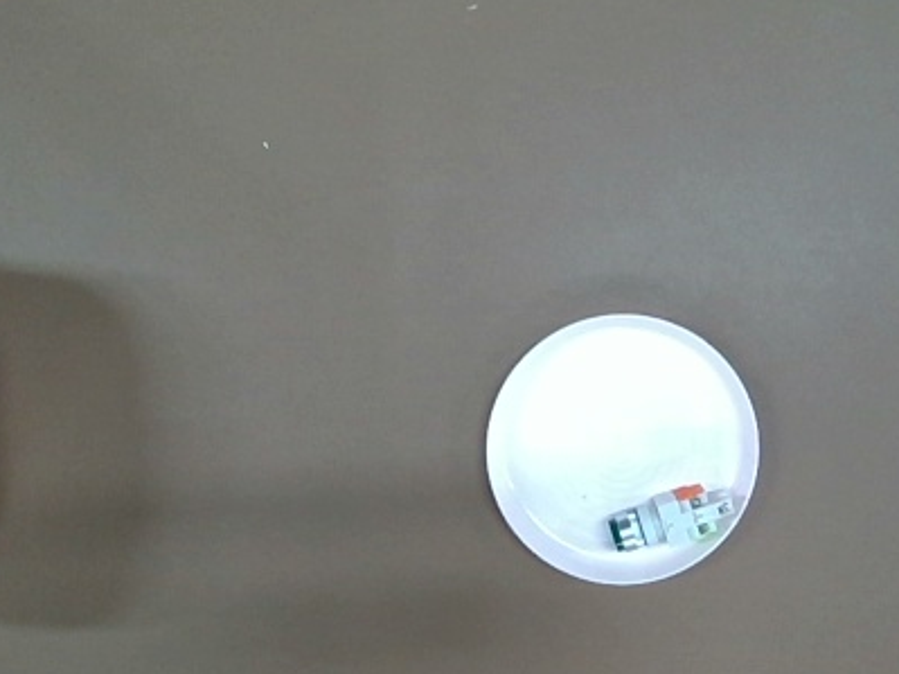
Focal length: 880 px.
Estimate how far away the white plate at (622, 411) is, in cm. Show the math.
Real span ≈ 18.5 cm
Edges: (487, 449), (758, 449)
Apparent span = 758 - 487 = 271 px
Depth = focal length * real span / apparent span = 880 * 18.5 / 271 = 60.1 cm
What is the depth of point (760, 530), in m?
0.611
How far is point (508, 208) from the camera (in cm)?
59.0
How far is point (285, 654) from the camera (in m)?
0.632
